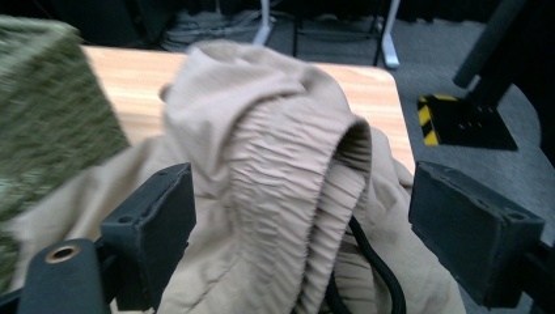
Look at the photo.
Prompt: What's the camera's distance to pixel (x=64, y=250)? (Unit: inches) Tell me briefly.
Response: From where the picture was taken, pixel (x=64, y=250) is about 2.3 inches away.

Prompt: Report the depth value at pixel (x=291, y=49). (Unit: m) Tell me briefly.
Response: Relative to the camera, pixel (x=291, y=49) sits at a depth of 1.755 meters.

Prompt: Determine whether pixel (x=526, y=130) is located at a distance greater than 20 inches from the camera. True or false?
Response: true

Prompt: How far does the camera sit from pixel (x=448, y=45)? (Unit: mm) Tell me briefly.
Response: Looking through the camera, pixel (x=448, y=45) is about 1764 millimeters away.

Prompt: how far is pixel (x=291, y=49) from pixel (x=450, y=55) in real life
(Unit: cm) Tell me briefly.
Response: In the real scene, pixel (x=450, y=55) and pixel (x=291, y=49) are separated by 95.0 centimeters, point to point.

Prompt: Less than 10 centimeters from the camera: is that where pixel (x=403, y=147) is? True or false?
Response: false

